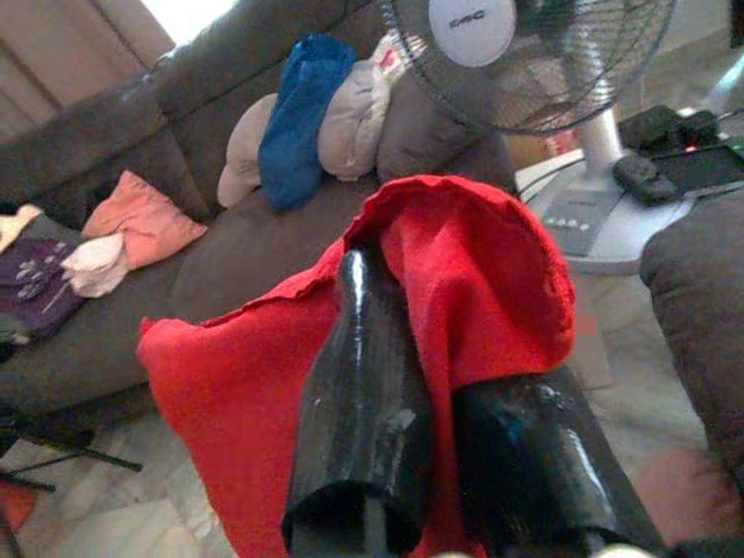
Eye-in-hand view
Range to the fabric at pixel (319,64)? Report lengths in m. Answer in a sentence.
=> Seen from the camera, the fabric at pixel (319,64) lies at a depth of 1.035 m.
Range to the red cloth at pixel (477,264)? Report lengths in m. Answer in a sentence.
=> Seen from the camera, the red cloth at pixel (477,264) lies at a depth of 0.064 m.
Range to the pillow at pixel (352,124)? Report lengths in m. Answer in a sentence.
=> Seen from the camera, the pillow at pixel (352,124) lies at a depth of 1.038 m.
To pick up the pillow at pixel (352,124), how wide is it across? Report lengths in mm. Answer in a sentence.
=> In reality, the pillow at pixel (352,124) is 137 mm wide.
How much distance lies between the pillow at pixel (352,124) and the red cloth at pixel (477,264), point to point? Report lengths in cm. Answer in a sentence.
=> A string stretched from the pillow at pixel (352,124) to the red cloth at pixel (477,264) would measure 102.9 cm.
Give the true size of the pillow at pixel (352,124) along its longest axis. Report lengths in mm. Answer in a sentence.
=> Judging from the image, the pillow at pixel (352,124) is about 281 mm long.
